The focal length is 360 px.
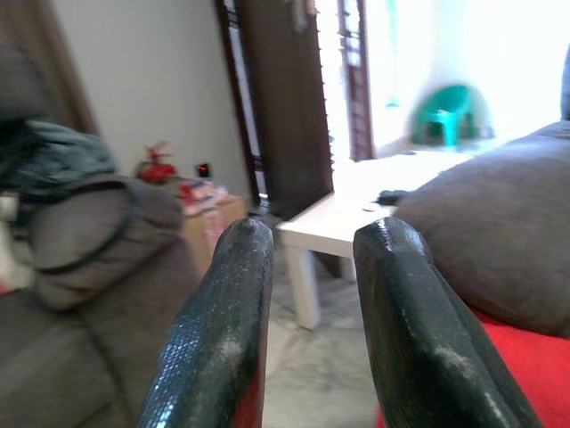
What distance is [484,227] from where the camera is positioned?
424 millimetres

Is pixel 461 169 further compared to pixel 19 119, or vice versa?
pixel 19 119

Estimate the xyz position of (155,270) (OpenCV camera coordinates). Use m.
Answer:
(-0.273, 0.120, 0.745)

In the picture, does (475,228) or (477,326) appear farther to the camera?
(475,228)

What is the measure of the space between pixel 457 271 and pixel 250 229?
409 millimetres

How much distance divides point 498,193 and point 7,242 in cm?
81.7

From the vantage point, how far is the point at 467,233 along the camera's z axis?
0.43m

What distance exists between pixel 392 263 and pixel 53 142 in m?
1.07

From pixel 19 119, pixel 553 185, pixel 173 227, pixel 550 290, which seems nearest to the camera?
pixel 550 290

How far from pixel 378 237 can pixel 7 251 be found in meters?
0.77

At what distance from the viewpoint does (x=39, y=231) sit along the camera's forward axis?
721mm

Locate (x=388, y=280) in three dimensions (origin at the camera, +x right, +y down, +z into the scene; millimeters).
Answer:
(20, 13, 70)

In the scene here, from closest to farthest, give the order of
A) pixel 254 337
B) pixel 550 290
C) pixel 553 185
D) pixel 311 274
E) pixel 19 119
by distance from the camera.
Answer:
pixel 254 337 → pixel 550 290 → pixel 553 185 → pixel 19 119 → pixel 311 274

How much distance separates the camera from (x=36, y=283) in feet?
2.05

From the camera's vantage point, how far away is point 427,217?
47.0cm

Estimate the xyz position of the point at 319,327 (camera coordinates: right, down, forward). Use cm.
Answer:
(10.4, 36.6, 114.3)

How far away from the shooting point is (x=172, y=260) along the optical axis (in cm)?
76.8

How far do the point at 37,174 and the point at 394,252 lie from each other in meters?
1.01

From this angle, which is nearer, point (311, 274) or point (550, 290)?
point (550, 290)

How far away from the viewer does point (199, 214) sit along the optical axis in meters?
1.00

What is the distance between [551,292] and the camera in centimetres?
38.2

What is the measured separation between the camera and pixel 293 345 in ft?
3.56

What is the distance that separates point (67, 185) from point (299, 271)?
65.9cm
